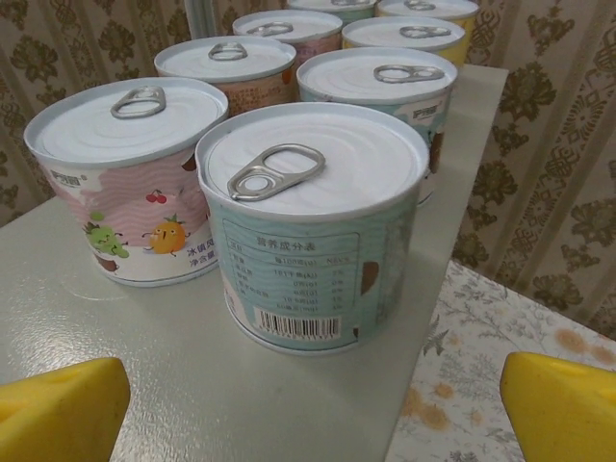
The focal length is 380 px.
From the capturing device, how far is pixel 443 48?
211 millimetres

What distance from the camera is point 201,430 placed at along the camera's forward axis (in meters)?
0.113

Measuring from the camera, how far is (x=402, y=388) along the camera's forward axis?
12.3cm

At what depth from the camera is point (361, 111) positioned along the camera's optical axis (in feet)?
0.470

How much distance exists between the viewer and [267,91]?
0.186 m

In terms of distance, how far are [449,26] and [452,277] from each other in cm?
46.3

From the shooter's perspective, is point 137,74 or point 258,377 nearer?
point 258,377

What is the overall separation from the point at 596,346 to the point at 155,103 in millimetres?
633

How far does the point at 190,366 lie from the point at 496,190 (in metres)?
0.543

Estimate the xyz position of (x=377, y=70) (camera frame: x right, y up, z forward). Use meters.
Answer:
(0.032, 0.077, 0.181)

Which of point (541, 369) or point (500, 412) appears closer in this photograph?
point (541, 369)

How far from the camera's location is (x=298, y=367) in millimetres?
130

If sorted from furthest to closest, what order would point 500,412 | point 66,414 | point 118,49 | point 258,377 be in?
point 118,49 → point 500,412 → point 258,377 → point 66,414

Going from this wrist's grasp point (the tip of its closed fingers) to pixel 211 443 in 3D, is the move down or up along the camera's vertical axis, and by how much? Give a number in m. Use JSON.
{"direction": "down", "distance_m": 0.027}

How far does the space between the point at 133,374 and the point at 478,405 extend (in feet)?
1.516

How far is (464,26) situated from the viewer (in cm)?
26.9

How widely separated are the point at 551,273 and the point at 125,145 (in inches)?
24.18

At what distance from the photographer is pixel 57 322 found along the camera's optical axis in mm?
144

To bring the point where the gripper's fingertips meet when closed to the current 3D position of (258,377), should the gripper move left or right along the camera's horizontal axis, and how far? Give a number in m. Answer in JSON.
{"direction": "left", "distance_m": 0.019}

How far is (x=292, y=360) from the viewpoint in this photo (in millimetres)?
132

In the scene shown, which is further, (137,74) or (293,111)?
(137,74)

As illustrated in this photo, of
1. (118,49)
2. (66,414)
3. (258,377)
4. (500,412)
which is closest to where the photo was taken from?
(66,414)

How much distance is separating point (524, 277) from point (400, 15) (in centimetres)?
48.8

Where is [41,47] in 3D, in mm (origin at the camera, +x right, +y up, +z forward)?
(-441, 300, 610)

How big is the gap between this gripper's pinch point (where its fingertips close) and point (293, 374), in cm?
3.7

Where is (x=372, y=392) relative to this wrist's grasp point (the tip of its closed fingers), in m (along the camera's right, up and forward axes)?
(0.019, -0.017, 0.029)

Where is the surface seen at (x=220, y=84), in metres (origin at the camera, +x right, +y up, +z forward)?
(-0.042, 0.069, 0.175)
